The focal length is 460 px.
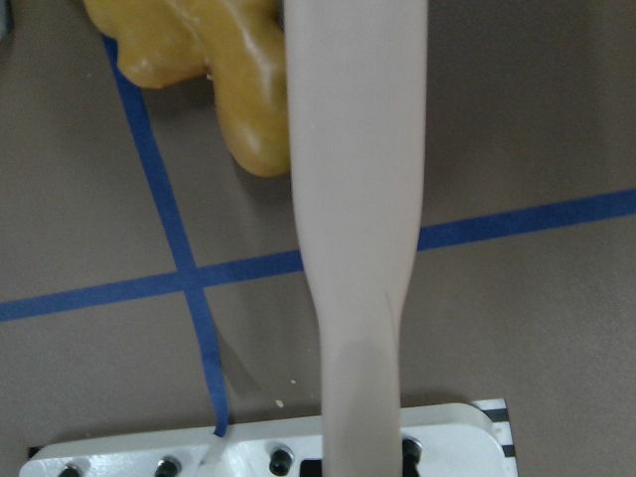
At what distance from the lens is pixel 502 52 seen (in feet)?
0.548

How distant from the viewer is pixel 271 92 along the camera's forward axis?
0.151m

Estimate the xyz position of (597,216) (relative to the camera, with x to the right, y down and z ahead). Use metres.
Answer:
(0.108, -0.008, 0.177)

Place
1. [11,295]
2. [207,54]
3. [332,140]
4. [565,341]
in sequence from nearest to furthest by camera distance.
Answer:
[332,140] → [207,54] → [565,341] → [11,295]

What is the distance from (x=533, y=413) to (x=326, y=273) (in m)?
0.145

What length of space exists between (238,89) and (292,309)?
0.101 metres

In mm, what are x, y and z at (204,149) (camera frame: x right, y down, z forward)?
(-49, -37, 196)

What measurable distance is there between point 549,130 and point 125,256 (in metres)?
0.190

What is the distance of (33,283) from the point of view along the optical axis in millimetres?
231

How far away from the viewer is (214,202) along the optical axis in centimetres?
20.2

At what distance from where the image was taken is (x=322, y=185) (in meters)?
0.115

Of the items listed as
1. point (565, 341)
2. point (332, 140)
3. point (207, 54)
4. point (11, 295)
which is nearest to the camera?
point (332, 140)

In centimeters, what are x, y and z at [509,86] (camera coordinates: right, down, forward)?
(7.0, -5.6, 17.0)

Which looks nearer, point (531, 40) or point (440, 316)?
point (531, 40)

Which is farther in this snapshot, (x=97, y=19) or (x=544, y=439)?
(x=544, y=439)

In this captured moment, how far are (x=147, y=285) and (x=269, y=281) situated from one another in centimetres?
6.1

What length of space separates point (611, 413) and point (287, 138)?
18.1cm

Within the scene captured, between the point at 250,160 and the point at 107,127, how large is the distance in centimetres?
8.1

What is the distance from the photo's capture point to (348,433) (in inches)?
4.71

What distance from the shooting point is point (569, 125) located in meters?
0.170

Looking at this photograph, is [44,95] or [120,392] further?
[120,392]

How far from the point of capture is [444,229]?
0.189 m

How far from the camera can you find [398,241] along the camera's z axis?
0.384 ft
